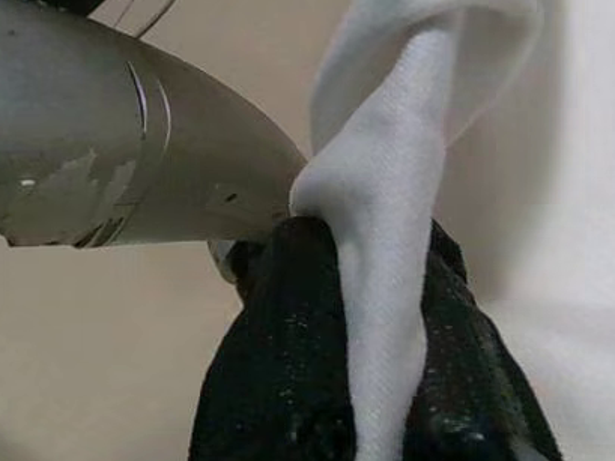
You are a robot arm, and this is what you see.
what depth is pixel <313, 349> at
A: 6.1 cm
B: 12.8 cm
A
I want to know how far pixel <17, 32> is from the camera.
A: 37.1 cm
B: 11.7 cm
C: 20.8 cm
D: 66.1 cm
C
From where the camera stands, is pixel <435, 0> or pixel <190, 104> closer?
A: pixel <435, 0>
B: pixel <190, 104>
A
